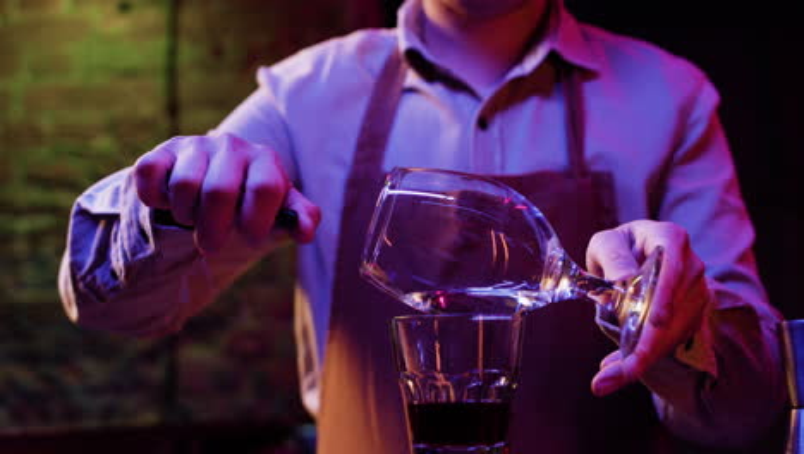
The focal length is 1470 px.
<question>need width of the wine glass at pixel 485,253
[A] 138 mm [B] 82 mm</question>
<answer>[B] 82 mm</answer>
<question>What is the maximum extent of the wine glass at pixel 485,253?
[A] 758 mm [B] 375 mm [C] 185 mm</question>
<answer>[C] 185 mm</answer>
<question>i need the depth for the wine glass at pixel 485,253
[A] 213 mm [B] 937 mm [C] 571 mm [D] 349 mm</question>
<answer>[B] 937 mm</answer>
